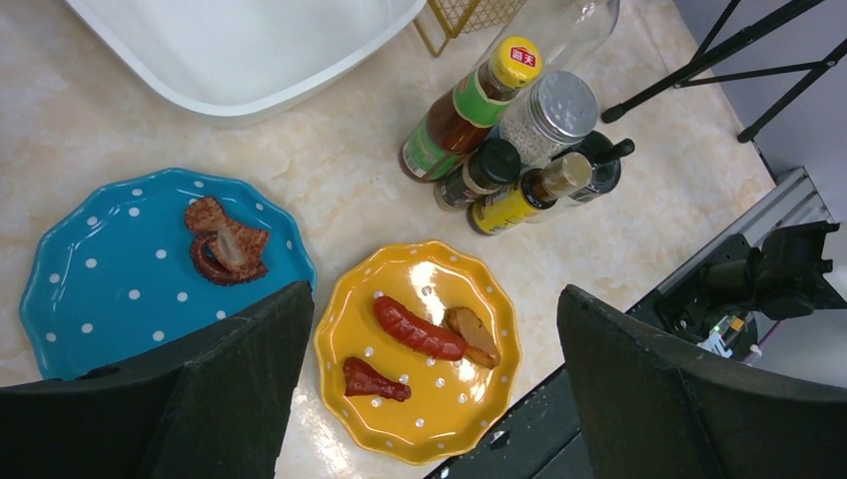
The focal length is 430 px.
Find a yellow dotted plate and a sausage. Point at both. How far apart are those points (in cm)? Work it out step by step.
Yellow dotted plate: pixel (422, 429), depth ≈ 38.8 cm
Sausage: pixel (427, 338), depth ≈ 37.7 cm
Difference in the image plane ≈ 8.5 cm
Depth difference = 38.8 - 37.7 = 1.1 cm
Straight-line distance = √(difference in the image plane² + depth difference²) = √(8.5² + 1.1²) = 8.6 cm
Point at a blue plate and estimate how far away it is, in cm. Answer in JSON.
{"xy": [119, 296], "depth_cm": 32.6}
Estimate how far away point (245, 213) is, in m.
0.37
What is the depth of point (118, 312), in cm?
32.4
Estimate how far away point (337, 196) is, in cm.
41.2
